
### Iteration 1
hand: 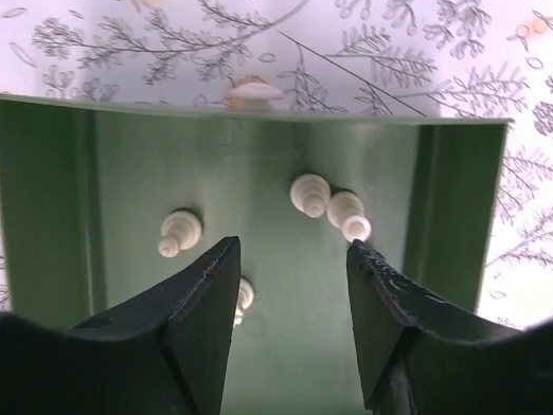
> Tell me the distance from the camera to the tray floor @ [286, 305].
225 millimeters

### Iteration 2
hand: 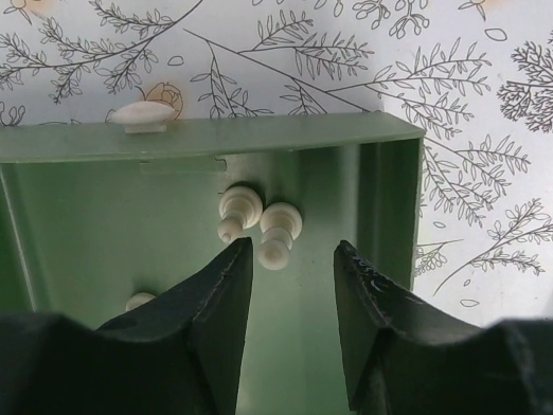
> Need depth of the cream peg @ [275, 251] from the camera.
157 millimeters
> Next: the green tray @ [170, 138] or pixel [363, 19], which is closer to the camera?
The green tray @ [170, 138]
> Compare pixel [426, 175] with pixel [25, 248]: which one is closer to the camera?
Pixel [426, 175]
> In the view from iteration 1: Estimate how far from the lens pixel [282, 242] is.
217 millimeters
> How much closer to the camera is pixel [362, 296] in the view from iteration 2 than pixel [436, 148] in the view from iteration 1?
110 millimeters

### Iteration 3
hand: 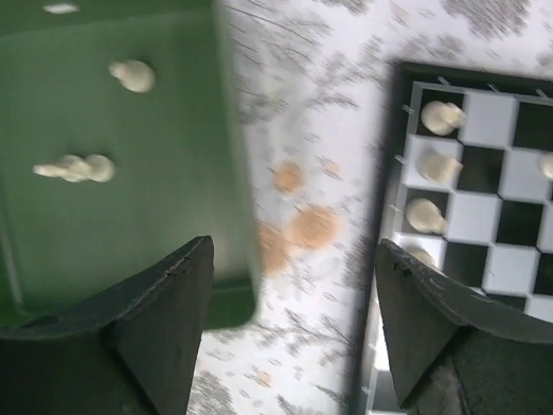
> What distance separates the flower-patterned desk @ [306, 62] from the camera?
269 millimeters
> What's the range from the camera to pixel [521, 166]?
256 millimeters
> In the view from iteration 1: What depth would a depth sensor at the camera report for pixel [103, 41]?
196 millimeters
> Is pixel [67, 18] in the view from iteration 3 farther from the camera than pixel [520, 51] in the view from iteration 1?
Yes
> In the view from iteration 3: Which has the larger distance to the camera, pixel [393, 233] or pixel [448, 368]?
Pixel [393, 233]
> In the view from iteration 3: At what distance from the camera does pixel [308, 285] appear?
292 millimeters
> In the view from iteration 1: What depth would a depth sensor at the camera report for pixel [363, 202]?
211 millimeters
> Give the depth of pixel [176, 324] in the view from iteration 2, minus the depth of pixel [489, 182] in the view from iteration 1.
-79 millimeters
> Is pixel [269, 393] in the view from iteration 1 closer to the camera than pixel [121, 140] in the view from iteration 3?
Yes
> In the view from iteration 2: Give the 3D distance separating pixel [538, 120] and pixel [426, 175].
52 millimeters
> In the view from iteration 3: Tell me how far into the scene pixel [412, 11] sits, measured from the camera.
261 millimeters
